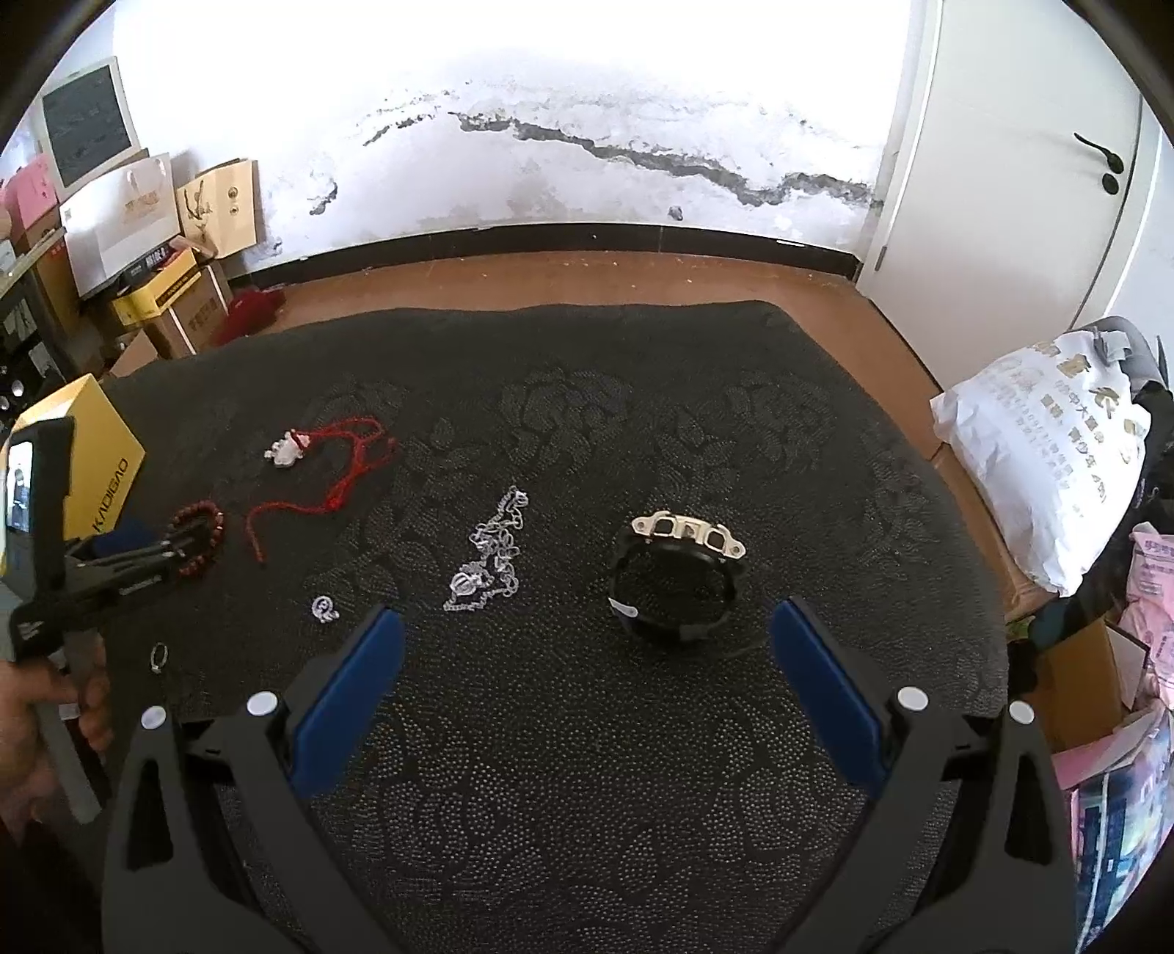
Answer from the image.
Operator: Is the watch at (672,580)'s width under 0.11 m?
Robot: Yep.
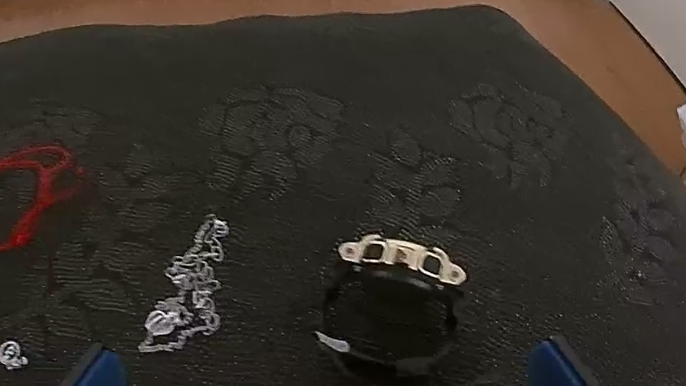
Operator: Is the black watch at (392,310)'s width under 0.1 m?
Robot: Yep.
